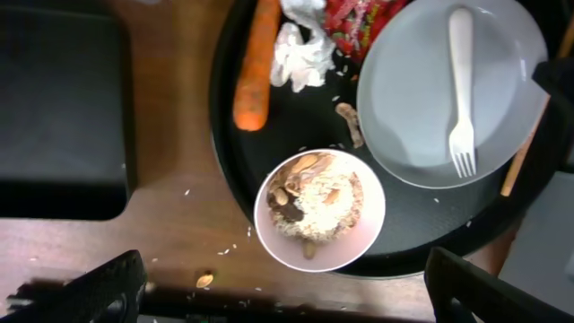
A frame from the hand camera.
If I want the jaws centered on the orange carrot stick at pixel (253, 67) vertically in the wrist view, how far up or down do I go? Measure in centimeters. Just the number. Count down as positive.
-3.5
How far forward until the jaws are level with the orange carrot stick at pixel (253, 67)? Measure in centimeters. Just the number.
19.0
In order to align with the orange carrot stick at pixel (253, 67), should the arm translate left or right?
left
